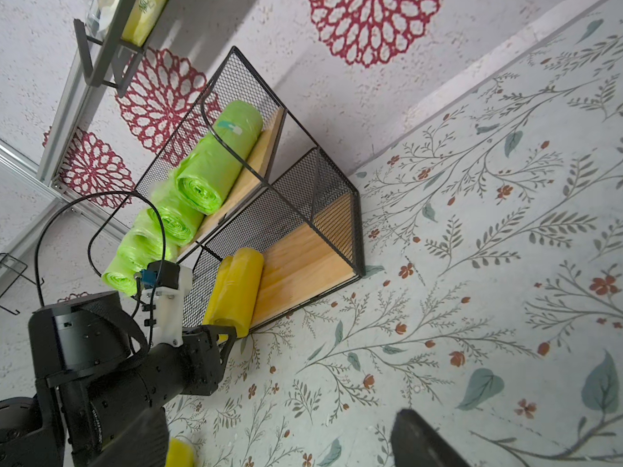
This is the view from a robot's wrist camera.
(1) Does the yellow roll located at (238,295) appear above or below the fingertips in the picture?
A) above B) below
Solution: A)
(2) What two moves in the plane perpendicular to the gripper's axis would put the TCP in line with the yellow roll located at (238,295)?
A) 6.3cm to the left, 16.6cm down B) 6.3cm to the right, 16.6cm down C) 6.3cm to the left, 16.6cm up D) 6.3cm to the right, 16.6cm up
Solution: A)
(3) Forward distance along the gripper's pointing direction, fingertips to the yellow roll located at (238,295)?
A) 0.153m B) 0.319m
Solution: B)
